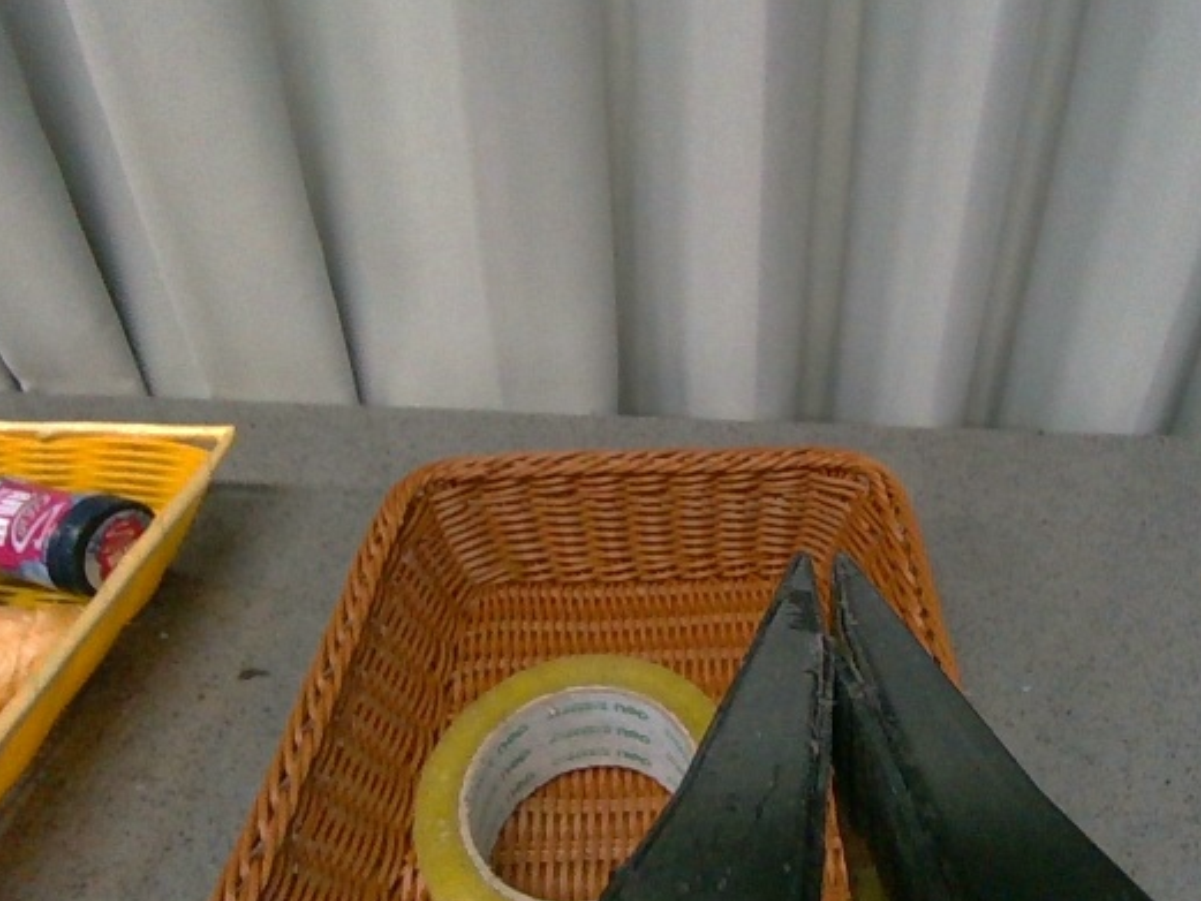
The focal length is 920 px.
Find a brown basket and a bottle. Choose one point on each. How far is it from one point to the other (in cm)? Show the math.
Brown basket: pixel (499, 565), depth: about 44.7 cm
Bottle: pixel (54, 538), depth: about 41.3 cm
Gap in the image plane: about 19.6 cm
Depth gap = 44.7 - 41.3 = 3.4 cm
Straight-line distance = sqrt(gap in the image plane^2 + depth gap^2) = sqrt(19.6^2 + 3.4^2) = 19.9 cm
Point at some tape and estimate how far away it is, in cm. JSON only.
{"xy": [579, 710], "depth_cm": 34.0}
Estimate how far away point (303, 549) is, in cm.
48.6
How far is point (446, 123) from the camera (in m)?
0.478
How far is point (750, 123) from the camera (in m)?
0.480
